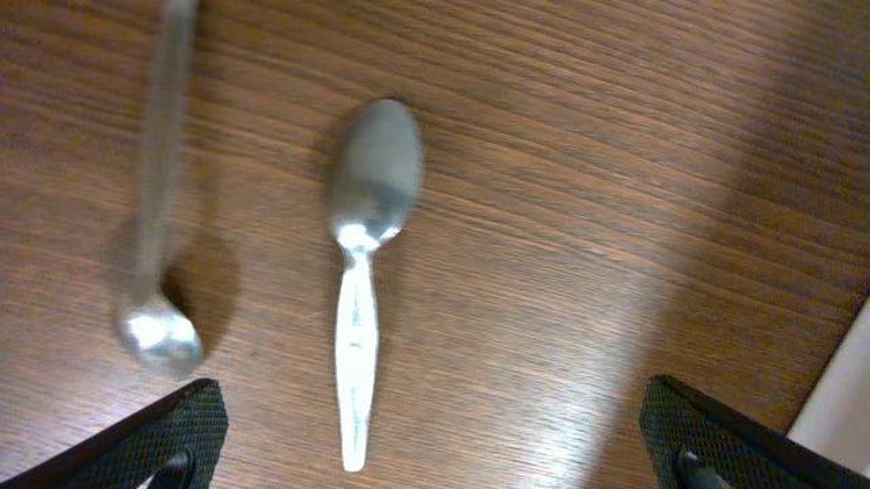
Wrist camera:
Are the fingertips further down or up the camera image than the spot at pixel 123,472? up
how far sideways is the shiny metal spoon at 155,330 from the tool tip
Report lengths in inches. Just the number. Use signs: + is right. -3.4
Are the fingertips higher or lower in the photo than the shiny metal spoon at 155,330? lower
